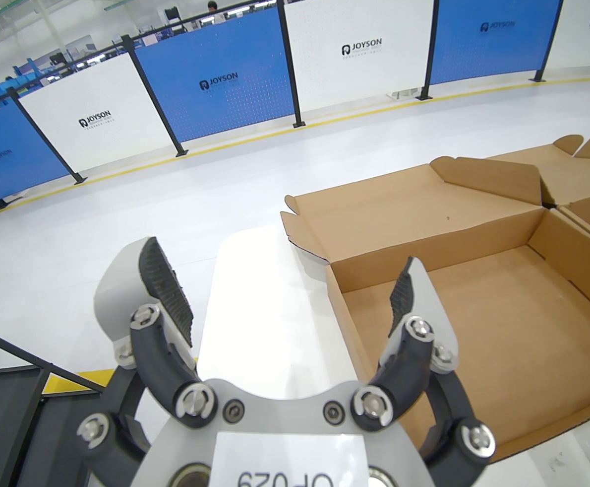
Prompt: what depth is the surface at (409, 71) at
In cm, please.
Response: roughly 251.6 cm

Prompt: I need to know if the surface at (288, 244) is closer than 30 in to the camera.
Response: yes

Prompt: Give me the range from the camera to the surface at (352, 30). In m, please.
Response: roughly 2.213 m

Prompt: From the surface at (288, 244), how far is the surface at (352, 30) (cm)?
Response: roughly 277.3 cm

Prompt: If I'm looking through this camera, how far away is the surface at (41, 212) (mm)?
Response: roughly 2199 mm

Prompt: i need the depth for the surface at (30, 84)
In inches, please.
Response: roughly 82.3 in

